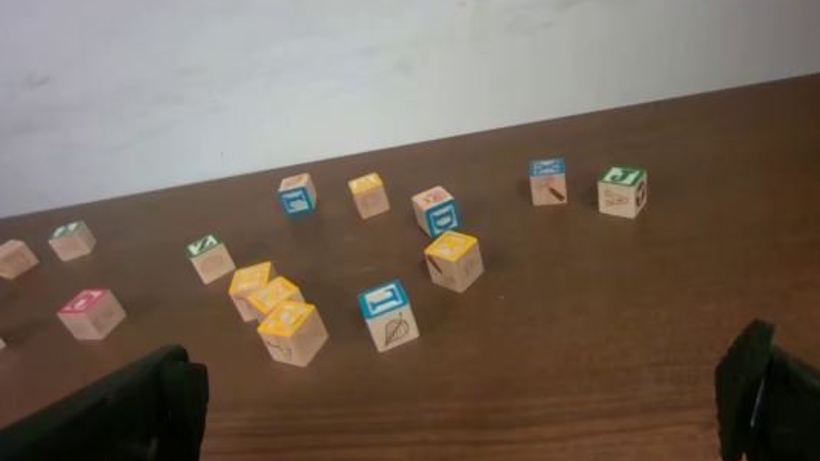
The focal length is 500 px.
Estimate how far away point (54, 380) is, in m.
0.386
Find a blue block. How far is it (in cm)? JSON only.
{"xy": [389, 312], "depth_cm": 32.7}
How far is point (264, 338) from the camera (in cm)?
34.2
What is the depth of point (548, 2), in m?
0.544
